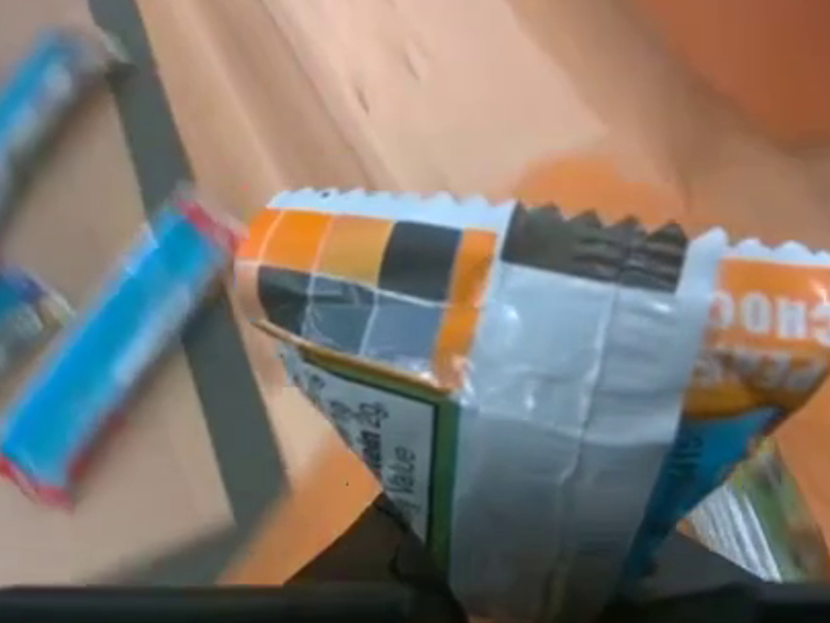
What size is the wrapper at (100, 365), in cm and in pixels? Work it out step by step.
Physical size ~ 13.2 cm
Edges: (19, 485), (207, 209)
Size in the image = sqrt((207 - 19)**2 + (485 - 209)**2) = 334 px
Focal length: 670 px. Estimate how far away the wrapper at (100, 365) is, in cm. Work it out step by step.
Depth = focal length * physical size / size in the image = 670 * 13.2 / 334 = 26.5 cm
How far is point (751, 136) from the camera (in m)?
0.26
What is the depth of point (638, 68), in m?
0.28
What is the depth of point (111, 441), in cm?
26.9
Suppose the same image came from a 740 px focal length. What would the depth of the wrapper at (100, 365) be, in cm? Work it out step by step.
Depth = focal length * physical size / size in the image = 740 * 13.2 / 334 = 29.2 cm
